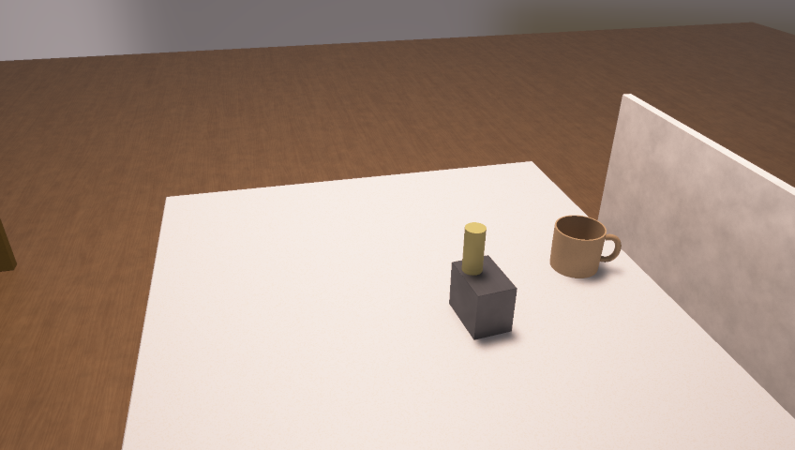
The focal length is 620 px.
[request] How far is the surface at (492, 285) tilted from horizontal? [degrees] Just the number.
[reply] 0
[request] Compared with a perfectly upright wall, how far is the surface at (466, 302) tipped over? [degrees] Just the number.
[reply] 0
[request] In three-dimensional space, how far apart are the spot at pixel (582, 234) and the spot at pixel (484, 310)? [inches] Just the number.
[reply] 11.5
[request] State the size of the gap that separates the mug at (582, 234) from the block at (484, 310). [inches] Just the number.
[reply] 5.6
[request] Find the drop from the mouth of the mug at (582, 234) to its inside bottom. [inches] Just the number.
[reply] 2.6
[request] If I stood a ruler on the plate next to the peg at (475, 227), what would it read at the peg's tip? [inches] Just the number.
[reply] 2.7
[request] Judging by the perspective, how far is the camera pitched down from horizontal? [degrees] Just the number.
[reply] 30
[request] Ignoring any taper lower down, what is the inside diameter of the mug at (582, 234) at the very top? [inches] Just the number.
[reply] 3.0
